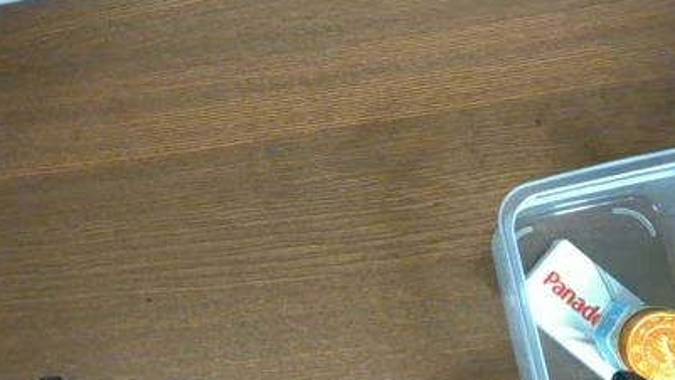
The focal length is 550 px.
The distance between the camera and the spot at pixel (110, 123) comes out to 0.43 m.
The segment joining the spot at pixel (248, 216) and the spot at pixel (443, 259) has a length of 0.14 m.
The scene depth at the spot at pixel (248, 216) is 0.40 m.
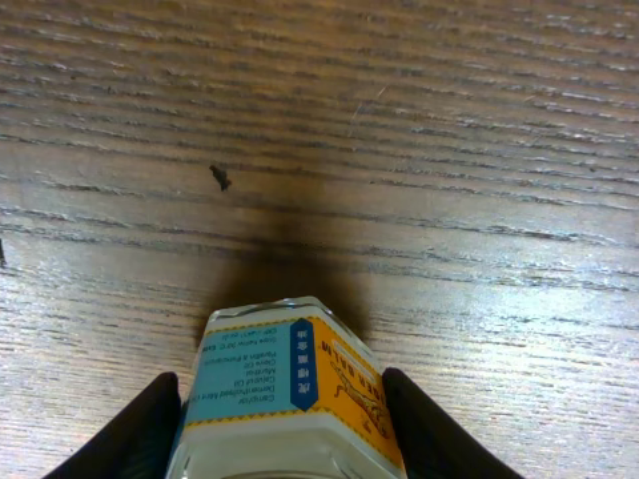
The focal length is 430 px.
The distance between the camera and the spot at pixel (0, 439) comes out to 0.11 m.
The segment joining the spot at pixel (370, 21) and the spot at pixel (494, 418) has a length of 0.10 m.
The scene depth at the spot at pixel (51, 56) is 0.07 m.
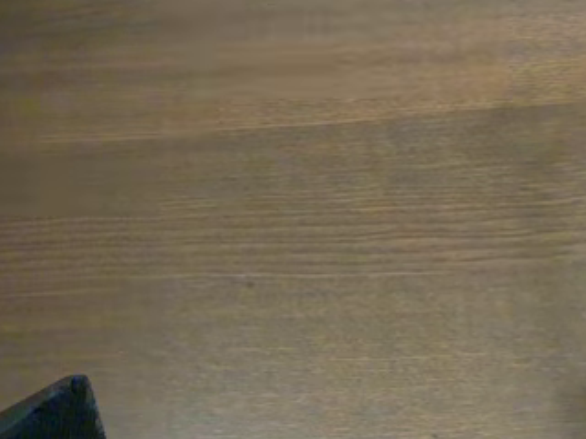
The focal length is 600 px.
The distance between the camera and the spot at pixel (140, 333) comes out to 0.43 m.
The segment joining the spot at pixel (372, 405) and the spot at pixel (204, 266) has a length of 0.15 m.
The scene depth at the spot at pixel (204, 266) is 0.42 m.
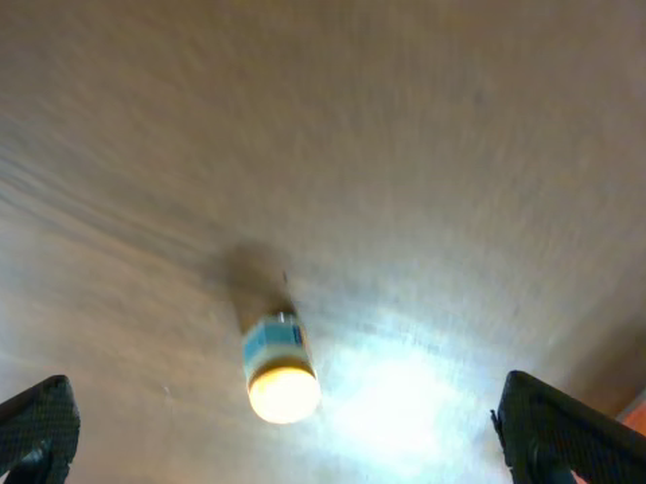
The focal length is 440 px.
The distance between the camera and the spot at pixel (493, 124) comes out to 0.25 m.
The segment joining the spot at pixel (493, 124) and the spot at pixel (263, 47) has a length of 0.13 m.
The scene depth at the spot at pixel (244, 233) is 0.25 m.
